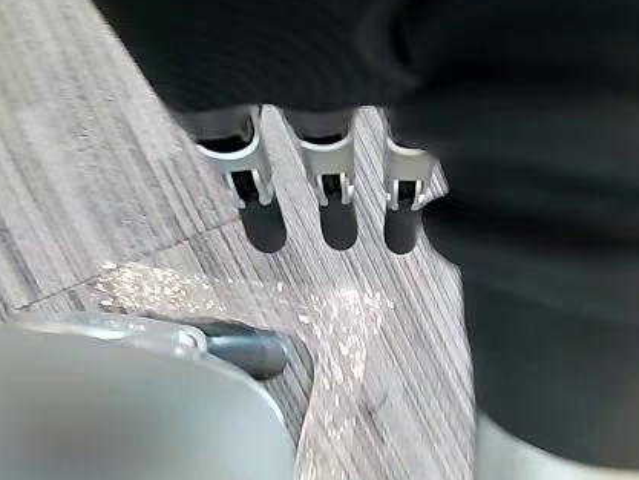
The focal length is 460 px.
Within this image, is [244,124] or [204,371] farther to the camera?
[204,371]

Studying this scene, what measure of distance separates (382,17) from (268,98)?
0.031 metres

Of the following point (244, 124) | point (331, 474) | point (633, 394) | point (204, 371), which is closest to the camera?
point (633, 394)

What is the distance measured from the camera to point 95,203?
2.007ft

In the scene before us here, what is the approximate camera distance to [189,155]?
0.617 metres

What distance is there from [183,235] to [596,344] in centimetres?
59.0

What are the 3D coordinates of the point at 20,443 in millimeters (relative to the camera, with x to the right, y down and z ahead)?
(-66, 46, 109)

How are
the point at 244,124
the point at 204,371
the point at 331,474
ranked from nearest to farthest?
the point at 244,124
the point at 204,371
the point at 331,474

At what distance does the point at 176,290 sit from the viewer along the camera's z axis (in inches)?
23.82

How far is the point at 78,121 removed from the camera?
2.023 ft

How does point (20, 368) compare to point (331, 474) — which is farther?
point (331, 474)

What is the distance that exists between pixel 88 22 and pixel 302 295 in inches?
16.16

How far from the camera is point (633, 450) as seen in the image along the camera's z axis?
6.2 cm

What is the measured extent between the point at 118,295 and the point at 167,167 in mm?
167

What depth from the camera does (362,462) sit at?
0.594 meters

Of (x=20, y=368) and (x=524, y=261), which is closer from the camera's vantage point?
(x=524, y=261)

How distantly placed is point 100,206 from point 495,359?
0.617 metres

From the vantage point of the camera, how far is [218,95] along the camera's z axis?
9.0 cm

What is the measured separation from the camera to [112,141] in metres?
0.616

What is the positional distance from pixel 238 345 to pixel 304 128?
0.395 m

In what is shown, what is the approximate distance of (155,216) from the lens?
0.612m

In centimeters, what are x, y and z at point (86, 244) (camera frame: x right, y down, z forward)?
(-27.8, 0.9, 60.8)

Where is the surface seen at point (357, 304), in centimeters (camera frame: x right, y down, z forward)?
(5.1, 8.6, 61.1)
